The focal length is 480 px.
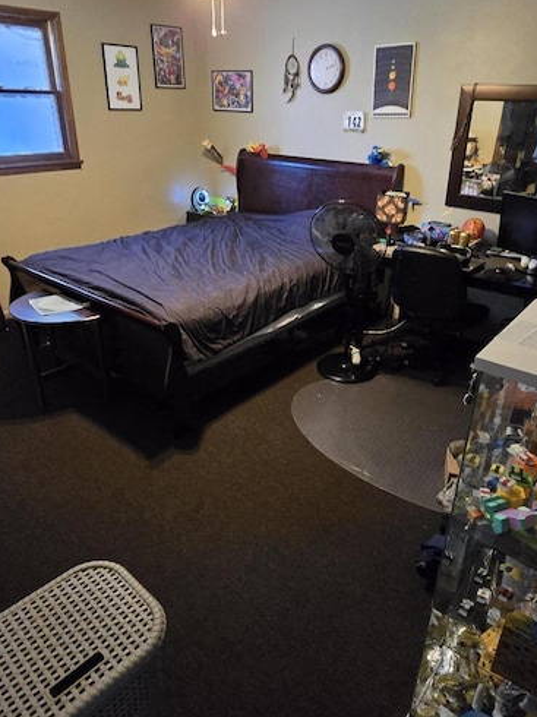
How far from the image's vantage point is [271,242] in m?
3.58

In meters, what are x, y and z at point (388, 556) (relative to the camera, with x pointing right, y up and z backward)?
(0.48, -0.76, -1.89)

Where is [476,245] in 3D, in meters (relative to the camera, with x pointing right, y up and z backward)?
(1.44, 0.79, -3.20)

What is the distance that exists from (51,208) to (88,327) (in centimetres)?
170

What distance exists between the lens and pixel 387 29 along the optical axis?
129 inches

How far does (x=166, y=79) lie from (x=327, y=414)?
3441mm

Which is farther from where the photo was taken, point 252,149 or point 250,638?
point 252,149

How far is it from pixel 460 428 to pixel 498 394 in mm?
1545

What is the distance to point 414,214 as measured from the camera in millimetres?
3617

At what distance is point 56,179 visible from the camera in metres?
3.87

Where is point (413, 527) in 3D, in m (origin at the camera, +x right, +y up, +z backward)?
(0.61, -0.70, -2.02)

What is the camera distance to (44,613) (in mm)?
1150

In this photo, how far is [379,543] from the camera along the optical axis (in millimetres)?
1951

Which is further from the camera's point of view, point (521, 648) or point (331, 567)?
point (331, 567)

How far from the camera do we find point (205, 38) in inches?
172

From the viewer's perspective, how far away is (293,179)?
13.5 feet

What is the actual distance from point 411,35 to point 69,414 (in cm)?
334

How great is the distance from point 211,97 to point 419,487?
4.07m

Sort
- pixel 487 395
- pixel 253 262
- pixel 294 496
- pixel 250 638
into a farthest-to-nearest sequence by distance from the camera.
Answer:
pixel 253 262 → pixel 294 496 → pixel 250 638 → pixel 487 395

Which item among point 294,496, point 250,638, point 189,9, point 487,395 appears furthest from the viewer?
point 189,9

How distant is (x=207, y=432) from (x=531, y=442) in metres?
1.74

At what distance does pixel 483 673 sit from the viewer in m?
1.37

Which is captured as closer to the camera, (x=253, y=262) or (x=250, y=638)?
(x=250, y=638)
